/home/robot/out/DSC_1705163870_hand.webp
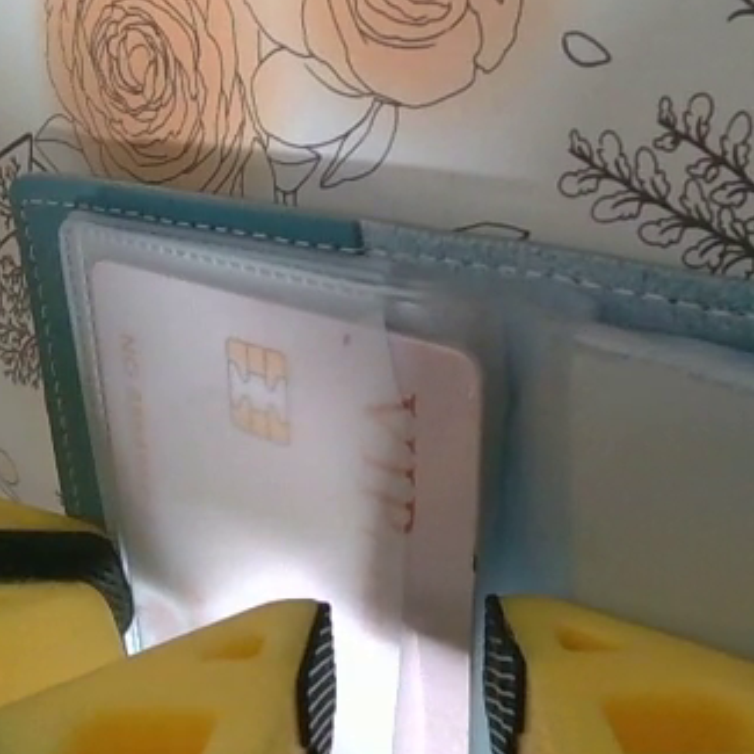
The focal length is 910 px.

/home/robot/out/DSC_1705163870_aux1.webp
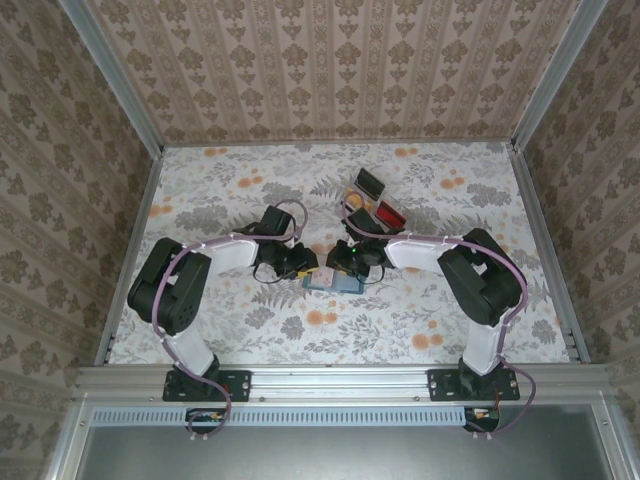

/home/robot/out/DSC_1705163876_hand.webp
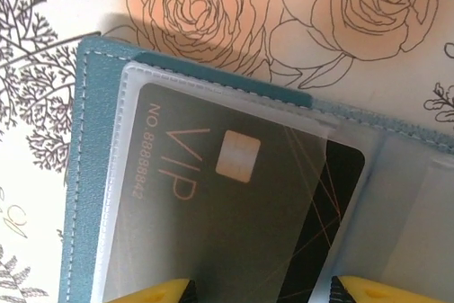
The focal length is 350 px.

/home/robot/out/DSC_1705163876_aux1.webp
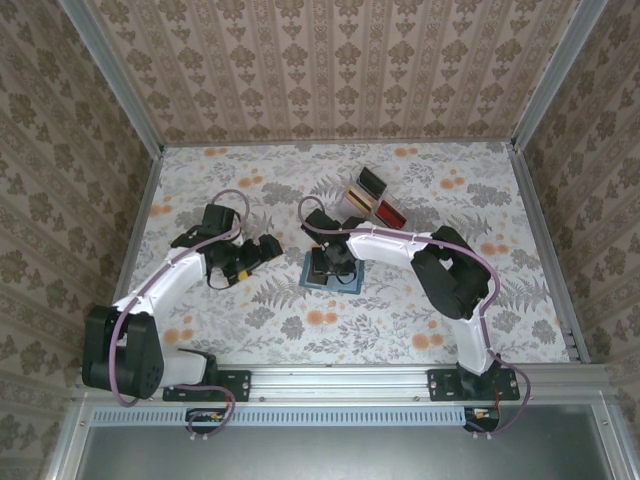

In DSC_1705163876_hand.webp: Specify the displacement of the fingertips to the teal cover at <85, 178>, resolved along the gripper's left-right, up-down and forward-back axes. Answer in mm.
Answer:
Left by 48mm, up by 27mm, forward by 14mm.
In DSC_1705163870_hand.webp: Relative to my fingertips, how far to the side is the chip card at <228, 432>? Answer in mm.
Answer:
Left by 21mm.
